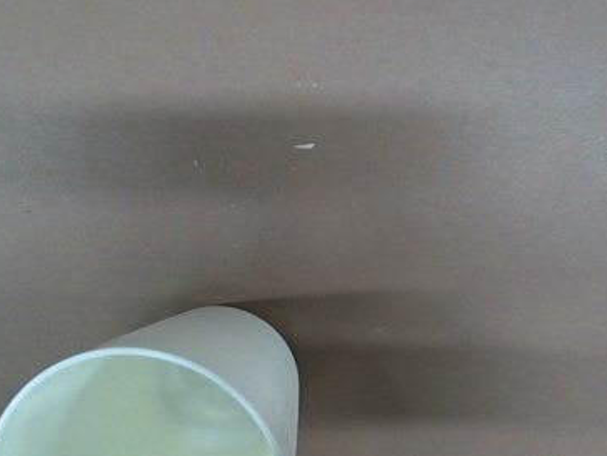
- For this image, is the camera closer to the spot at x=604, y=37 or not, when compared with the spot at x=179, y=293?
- Yes.
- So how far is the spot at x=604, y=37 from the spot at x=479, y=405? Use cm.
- 13.3 centimeters.
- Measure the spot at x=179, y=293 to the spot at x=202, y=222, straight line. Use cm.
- 2.7 centimeters.
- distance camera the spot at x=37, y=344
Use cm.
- 25.0 centimeters.
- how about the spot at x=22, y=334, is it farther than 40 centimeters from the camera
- No.
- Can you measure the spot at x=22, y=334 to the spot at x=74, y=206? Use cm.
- 5.3 centimeters.
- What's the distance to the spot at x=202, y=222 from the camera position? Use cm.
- 23.4 centimeters.
